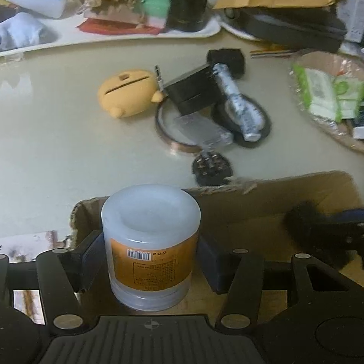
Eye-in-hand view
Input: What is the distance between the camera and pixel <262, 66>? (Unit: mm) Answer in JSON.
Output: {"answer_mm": 423}
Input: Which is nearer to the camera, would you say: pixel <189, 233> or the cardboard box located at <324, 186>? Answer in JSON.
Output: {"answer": "pixel <189, 233>"}
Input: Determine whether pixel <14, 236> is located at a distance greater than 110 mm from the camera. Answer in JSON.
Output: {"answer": true}
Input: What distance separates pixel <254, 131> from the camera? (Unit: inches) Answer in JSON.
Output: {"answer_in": 11.5}
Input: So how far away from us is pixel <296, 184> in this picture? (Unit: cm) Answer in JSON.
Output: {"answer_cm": 23.1}
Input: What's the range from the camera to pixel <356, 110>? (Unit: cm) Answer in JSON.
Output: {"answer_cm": 33.9}
